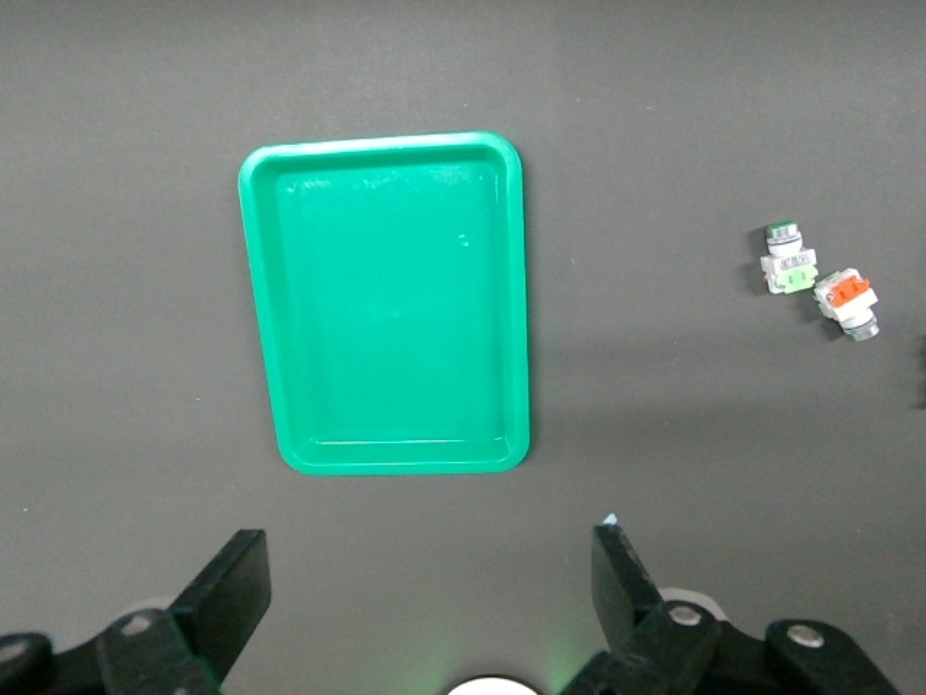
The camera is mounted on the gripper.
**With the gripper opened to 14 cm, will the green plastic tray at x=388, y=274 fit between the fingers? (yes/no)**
No.

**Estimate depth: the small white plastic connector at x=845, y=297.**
50.2 cm.

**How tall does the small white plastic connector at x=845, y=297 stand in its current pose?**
3.4 cm.

